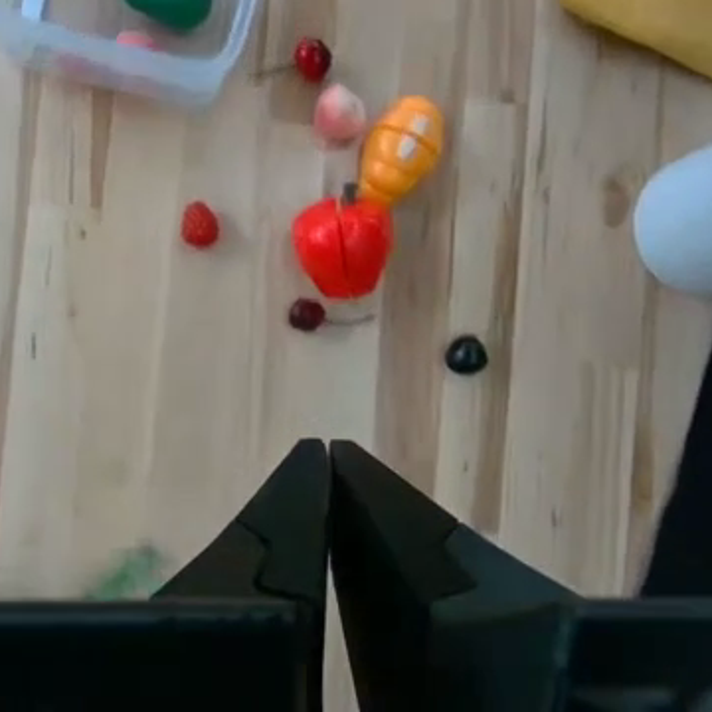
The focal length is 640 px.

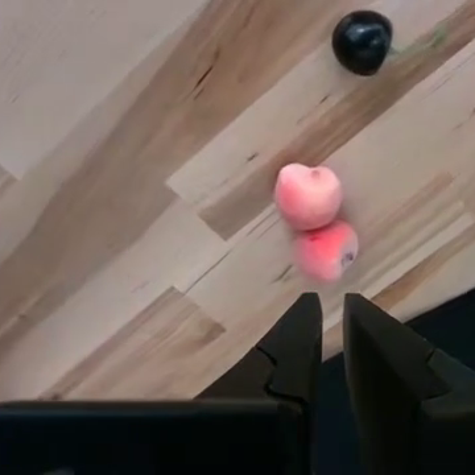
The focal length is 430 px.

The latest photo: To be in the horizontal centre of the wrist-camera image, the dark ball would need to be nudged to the left.
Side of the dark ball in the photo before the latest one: right.
